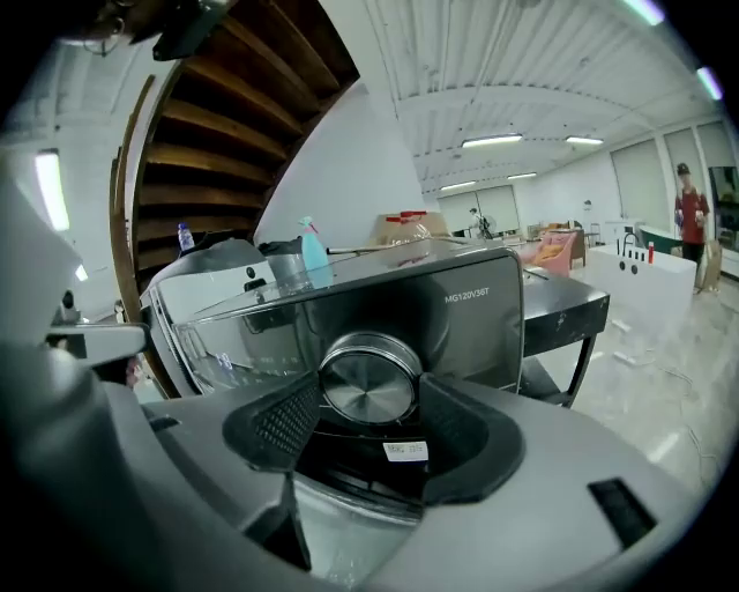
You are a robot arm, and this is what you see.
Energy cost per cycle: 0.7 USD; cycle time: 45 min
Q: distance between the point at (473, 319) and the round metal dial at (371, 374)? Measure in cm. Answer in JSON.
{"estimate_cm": 7.1}
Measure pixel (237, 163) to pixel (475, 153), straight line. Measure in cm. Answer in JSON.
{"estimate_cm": 457.3}
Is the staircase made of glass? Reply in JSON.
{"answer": "no"}
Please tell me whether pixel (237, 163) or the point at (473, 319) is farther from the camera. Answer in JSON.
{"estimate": "pixel (237, 163)"}
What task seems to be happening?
The gripper seems to be grasping or turning the knob on an appliance's control panel.
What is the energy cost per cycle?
The energy cost per cycle is 0.7 USD.
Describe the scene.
A gripper with dark pads is at the round metal knob of a glossy dark appliance panel in a bright white room. A wooden staircase rises on the left, with a light blue spray bottle behind the panel. On the right, a person in a red top stands near a white box-like unit on a shiny floor.
